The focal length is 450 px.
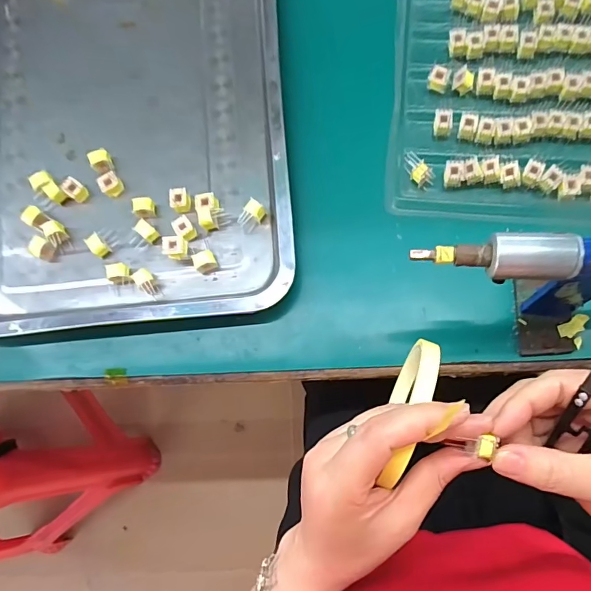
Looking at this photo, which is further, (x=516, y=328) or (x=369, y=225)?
(x=369, y=225)

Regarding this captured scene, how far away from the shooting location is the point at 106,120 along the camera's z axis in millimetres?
442

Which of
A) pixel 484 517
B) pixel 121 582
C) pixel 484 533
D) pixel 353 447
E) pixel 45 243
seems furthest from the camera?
pixel 121 582

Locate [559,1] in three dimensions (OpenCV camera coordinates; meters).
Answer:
(0.218, -0.234, 0.384)

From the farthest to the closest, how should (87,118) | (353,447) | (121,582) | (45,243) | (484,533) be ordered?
(121,582) > (87,118) > (45,243) > (484,533) > (353,447)

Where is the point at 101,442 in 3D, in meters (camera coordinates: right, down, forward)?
(-0.387, 0.308, 0.925)

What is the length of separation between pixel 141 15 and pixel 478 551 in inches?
20.63

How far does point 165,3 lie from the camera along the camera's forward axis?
46.2 cm

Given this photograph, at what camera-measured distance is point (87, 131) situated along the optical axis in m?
0.44

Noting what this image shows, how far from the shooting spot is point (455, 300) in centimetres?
35.0

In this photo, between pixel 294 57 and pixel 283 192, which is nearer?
pixel 283 192

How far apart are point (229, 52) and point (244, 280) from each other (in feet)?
0.66

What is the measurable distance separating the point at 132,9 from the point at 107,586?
1179 millimetres

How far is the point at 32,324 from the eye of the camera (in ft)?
1.26

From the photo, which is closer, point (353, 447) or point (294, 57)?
point (353, 447)

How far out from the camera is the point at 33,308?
40.4cm

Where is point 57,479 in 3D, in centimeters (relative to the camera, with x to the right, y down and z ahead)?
(-43.6, 35.1, 84.3)

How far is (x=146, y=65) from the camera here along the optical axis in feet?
1.49

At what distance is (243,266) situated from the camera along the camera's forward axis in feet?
1.26

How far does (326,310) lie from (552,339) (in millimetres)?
179

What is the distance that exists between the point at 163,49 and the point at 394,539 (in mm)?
447

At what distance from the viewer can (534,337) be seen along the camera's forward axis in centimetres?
32.7

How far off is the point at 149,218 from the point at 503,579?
0.37 metres
